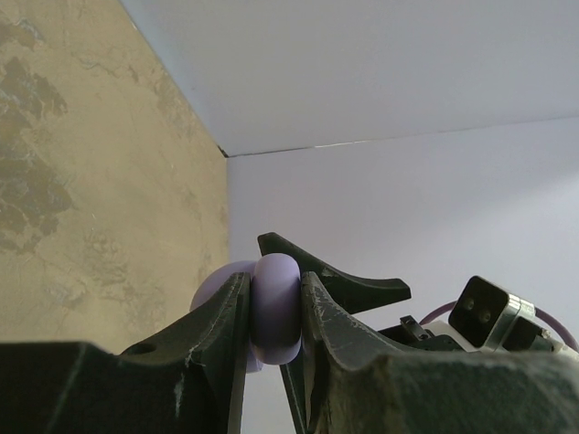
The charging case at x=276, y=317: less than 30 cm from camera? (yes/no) Yes
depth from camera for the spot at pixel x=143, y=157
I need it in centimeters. 44.8 cm
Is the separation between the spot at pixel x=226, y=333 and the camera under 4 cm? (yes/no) No
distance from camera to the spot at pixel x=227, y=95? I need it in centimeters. 66.4 cm
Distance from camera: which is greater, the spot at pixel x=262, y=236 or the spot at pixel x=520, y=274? The spot at pixel x=520, y=274
